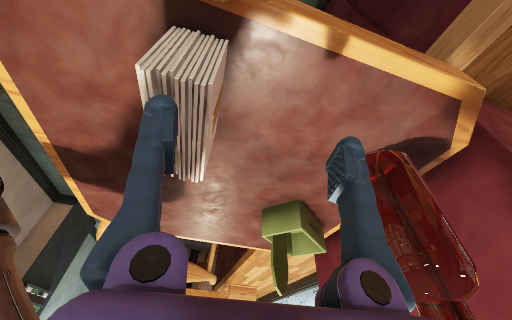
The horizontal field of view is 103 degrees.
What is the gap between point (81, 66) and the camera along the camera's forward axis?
8.72 inches

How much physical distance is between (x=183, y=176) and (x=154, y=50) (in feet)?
0.383

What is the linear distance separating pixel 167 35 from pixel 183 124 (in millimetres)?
79

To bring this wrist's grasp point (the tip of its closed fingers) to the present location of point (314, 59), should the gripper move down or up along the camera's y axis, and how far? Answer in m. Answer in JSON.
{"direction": "up", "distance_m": 0.084}

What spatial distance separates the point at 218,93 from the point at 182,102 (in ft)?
0.198

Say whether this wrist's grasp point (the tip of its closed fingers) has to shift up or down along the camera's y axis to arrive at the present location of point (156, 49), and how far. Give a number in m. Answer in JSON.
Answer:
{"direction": "up", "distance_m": 0.068}

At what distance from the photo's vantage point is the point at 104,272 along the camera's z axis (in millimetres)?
51

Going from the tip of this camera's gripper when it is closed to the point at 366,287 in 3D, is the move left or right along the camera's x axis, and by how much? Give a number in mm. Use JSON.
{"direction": "right", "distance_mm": 30}

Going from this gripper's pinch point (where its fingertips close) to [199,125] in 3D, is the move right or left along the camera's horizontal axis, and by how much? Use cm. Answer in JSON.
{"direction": "left", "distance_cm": 4.7}

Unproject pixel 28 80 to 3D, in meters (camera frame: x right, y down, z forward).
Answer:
(-0.261, -0.091, 0.236)

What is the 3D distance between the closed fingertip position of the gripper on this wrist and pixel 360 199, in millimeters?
70

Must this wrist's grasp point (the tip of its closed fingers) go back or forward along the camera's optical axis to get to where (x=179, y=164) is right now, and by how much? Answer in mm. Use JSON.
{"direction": "forward", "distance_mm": 67}

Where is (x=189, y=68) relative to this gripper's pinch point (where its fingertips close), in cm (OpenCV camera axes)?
(-5.0, -4.9, 1.3)

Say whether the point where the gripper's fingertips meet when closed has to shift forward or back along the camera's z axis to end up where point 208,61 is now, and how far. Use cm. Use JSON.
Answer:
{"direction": "forward", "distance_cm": 2.8}

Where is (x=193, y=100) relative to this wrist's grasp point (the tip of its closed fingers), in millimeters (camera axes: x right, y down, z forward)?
(-49, -28, 19)

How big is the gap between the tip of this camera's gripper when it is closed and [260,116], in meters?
0.131

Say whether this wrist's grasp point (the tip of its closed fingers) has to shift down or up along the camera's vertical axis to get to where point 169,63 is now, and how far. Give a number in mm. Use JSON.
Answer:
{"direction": "up", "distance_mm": 52}

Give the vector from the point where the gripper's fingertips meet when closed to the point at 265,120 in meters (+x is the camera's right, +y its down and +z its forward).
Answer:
(0.010, -0.034, 0.130)

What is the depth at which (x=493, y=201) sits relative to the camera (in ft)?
0.851

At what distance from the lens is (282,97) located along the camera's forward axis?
239 millimetres
